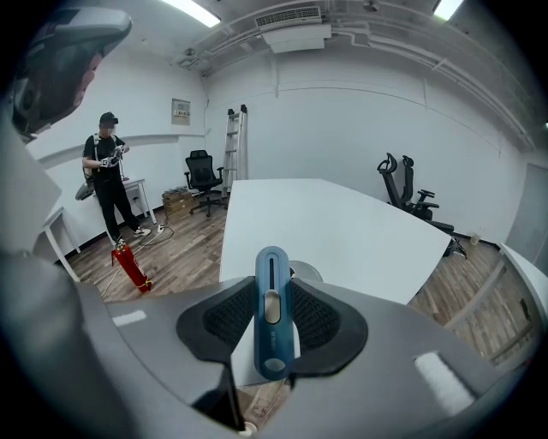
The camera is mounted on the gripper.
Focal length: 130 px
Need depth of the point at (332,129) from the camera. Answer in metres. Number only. 4.298
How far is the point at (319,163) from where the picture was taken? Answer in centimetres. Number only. 507.4
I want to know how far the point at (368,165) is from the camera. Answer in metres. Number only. 4.243
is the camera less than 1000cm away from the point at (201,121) yes
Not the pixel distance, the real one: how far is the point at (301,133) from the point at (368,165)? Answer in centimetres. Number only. 296.5
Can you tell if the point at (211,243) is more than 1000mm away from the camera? yes
